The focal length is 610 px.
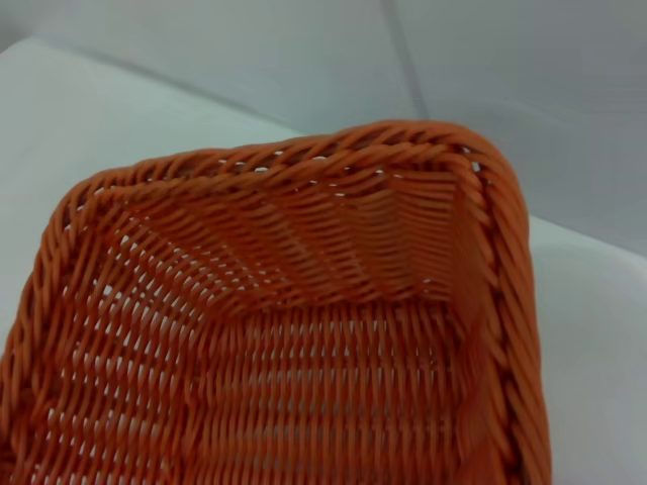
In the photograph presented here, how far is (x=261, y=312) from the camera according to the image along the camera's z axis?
39.0 cm

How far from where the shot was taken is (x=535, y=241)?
1.164 feet

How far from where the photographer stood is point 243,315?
1.283 feet
